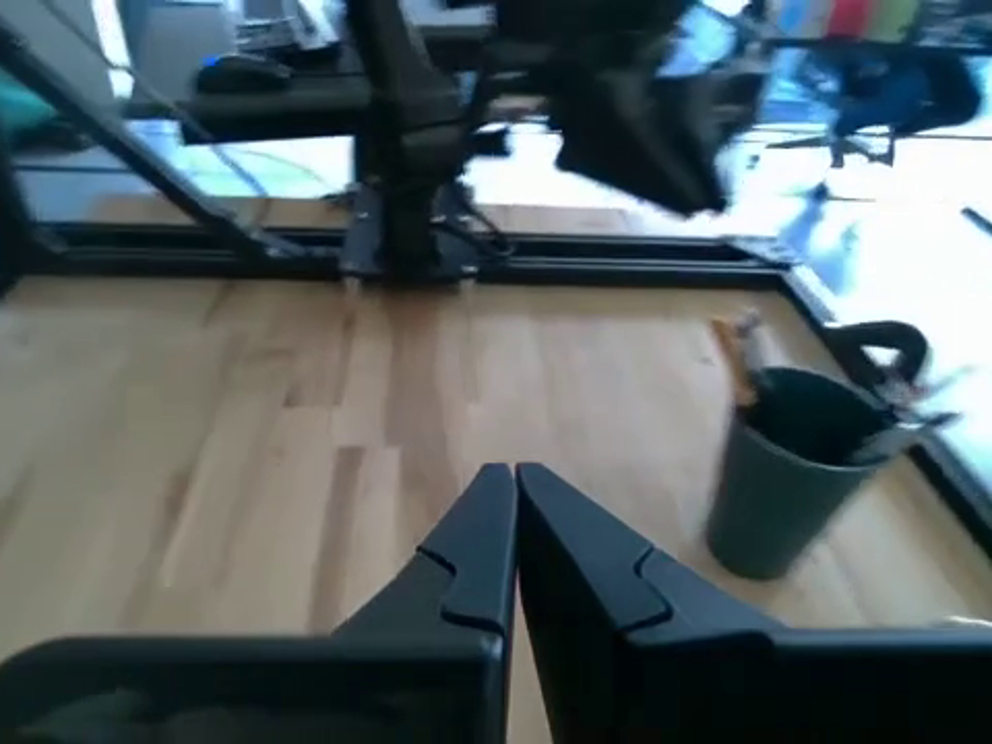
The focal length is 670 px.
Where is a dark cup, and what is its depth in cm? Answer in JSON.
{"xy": [788, 478], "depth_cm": 32.7}
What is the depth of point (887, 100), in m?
2.74
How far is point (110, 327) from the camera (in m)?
0.56
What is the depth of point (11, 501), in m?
0.41
